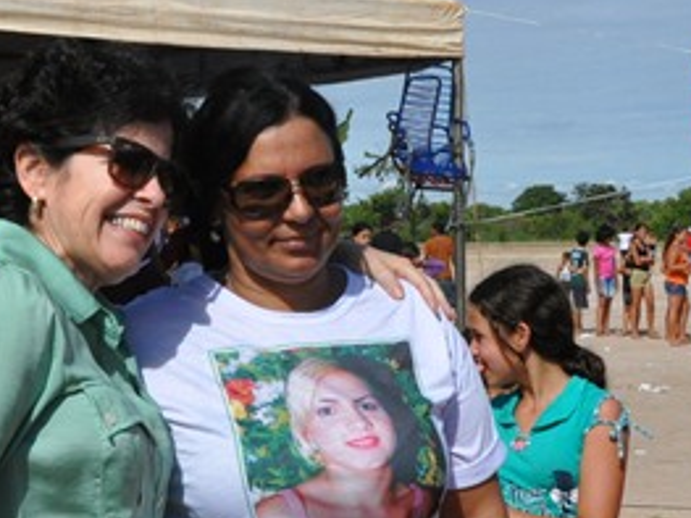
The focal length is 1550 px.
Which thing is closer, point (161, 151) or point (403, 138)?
point (161, 151)

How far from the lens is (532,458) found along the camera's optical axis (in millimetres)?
3568

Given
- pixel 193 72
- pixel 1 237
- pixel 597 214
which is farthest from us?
pixel 597 214

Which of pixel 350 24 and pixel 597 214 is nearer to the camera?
pixel 350 24

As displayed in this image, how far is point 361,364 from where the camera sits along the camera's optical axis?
218 centimetres

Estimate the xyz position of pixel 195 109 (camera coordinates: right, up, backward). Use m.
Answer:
(-0.23, 0.23, -2.35)

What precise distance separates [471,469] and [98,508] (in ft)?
2.23

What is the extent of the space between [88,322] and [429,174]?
8.51 m

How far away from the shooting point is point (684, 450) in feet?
38.5

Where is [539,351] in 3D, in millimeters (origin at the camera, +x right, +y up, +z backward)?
(458, -217, -3672)

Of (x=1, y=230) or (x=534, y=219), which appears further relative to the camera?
(x=534, y=219)

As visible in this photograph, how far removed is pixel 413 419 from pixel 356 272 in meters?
0.33

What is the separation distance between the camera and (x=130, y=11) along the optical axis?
26.2ft

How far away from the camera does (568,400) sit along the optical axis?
3595 mm

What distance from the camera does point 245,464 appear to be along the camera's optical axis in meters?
2.04

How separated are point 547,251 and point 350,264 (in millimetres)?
45247

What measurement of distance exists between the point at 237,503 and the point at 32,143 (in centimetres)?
54

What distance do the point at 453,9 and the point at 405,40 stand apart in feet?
1.14

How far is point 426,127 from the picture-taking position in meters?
10.2

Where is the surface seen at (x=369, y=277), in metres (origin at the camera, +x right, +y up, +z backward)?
(0.04, -0.03, -2.40)

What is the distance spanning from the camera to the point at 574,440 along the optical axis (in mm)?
3540

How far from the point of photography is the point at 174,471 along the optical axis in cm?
205

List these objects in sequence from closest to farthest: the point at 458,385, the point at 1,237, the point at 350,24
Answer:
the point at 1,237 < the point at 458,385 < the point at 350,24
